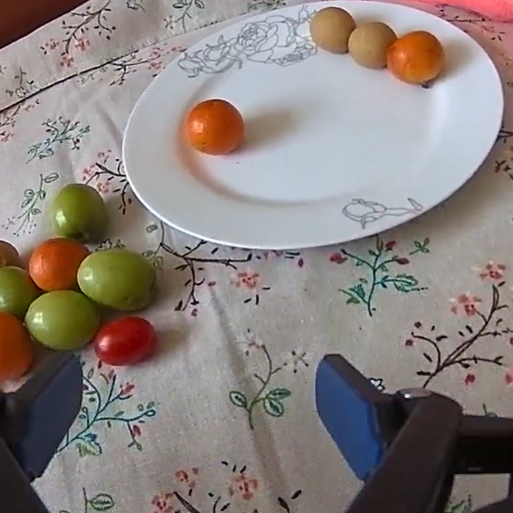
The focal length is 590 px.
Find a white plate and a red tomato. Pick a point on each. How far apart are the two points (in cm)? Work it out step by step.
White plate: at (346, 151), depth ≈ 27.8 cm
Red tomato: at (123, 342), depth ≈ 23.8 cm
Difference across the image ≈ 13.3 cm
Depth difference = 27.8 - 23.8 = 4.0 cm
Total distance = √(difference across the image² + depth difference²) = √(13.3² + 4.0²) = 13.9 cm
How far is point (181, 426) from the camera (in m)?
0.218
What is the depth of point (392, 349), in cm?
20.9
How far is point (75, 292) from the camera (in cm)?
25.9
